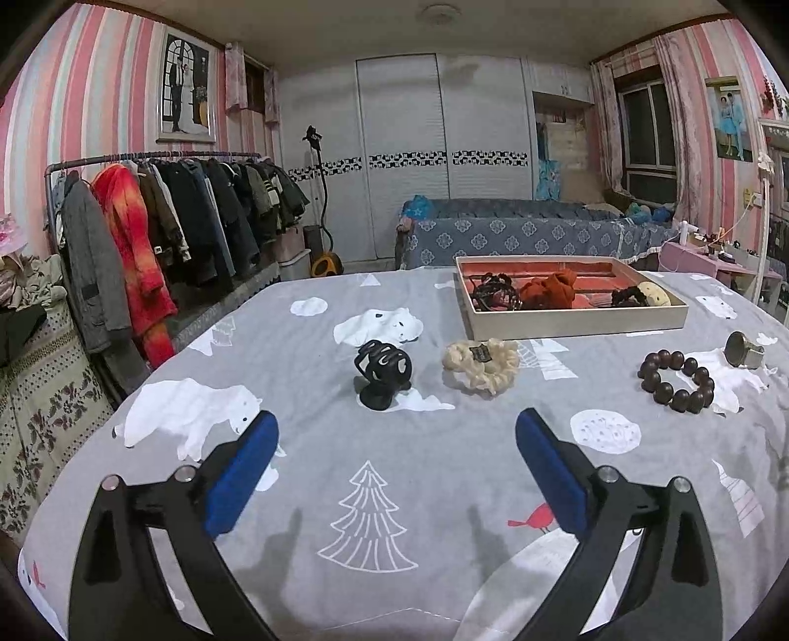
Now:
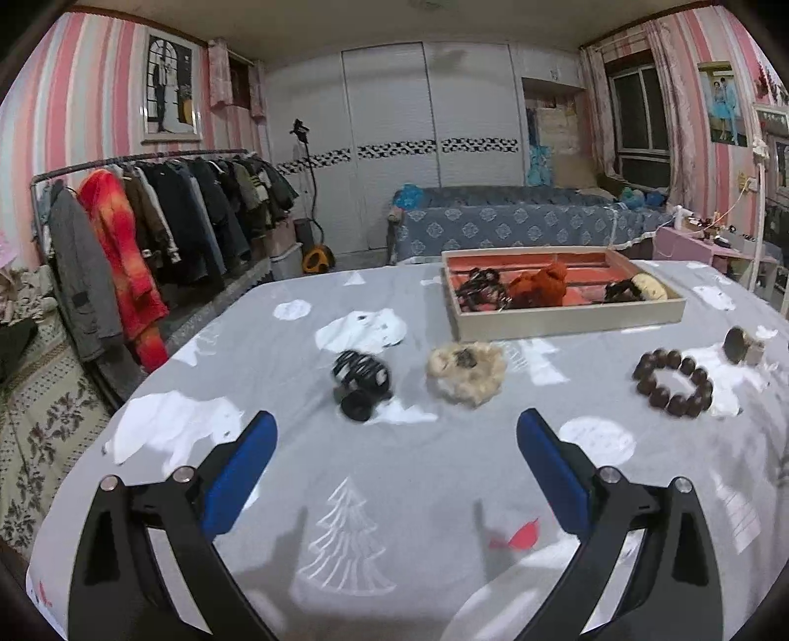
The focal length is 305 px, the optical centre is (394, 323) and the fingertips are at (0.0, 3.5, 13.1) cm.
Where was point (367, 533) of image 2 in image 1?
[387, 514]
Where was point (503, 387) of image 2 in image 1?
[515, 381]
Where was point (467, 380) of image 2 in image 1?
[482, 373]
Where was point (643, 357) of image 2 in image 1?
[648, 357]
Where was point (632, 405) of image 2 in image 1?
[637, 400]
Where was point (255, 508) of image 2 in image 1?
[263, 500]
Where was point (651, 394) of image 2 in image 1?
[655, 392]
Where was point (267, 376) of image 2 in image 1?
[284, 368]
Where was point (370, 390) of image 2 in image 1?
[391, 379]
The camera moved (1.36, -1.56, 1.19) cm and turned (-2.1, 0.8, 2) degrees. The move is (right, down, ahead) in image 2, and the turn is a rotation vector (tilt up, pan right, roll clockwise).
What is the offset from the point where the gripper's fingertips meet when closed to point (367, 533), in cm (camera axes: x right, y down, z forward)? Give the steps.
In image 1: (387, 514)
Lens distortion: too large to triangulate
Depth ≈ 14.7 cm
Right of the camera ≈ -1.6 cm
Down from the camera ≈ 12.3 cm
From the fingertips = (right, down, depth) − fingertips = (-1.6, 12.3, 14.7) − (0.0, 3.5, 13.1) = (-1.6, 8.8, 1.6) cm
Would closing now pinch that exact spot? no
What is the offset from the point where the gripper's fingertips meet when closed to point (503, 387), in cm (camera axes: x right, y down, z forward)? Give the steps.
In image 1: (515, 381)
Lens distortion: small
Without the rotation = (515, 381) rotated by (2.1, -0.8, -2) degrees = (511, 365)
Shift in y = 365 − 387 = -22 px
Pixels from centre = 365 − 323 = 42 px
Depth = (focal length × move down − pixels from centre × move ahead) / shift = (305 × (-1.56) − 42 × 1.19) / (-22) = (-475.8 − 49.98) / (-22) = -525.78 / (-22) = 23.9 cm
Right of the camera ≈ 9.1 cm
Down from the camera ≈ 5.3 cm
From the fingertips = (right, down, depth) − fingertips = (9.1, 5.3, 23.9) − (0.0, 3.5, 13.1) = (9.1, 1.8, 10.8) cm
Would closing now pinch that exact spot? no
